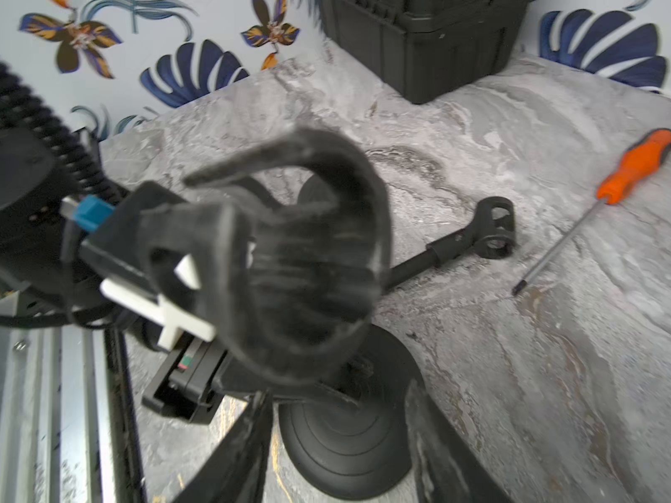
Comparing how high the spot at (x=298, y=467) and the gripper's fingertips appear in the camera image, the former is lower.
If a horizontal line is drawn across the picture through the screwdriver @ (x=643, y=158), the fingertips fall below it.
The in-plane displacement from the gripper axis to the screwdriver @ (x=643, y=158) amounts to 30.9 centimeters to the right and 3.4 centimeters up.
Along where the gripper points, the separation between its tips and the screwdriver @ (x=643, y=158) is 23.7 centimeters.
